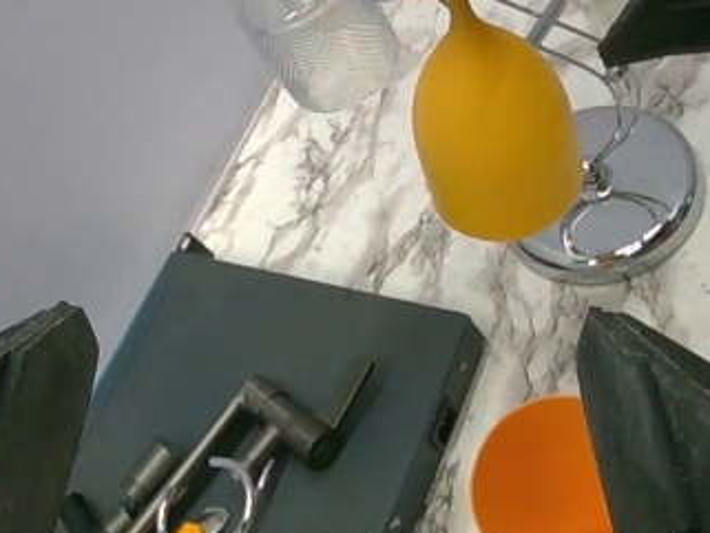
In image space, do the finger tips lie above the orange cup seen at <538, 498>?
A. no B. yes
B
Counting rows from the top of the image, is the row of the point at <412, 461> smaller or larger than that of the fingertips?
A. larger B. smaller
A
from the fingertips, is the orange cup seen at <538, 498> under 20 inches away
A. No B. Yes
B
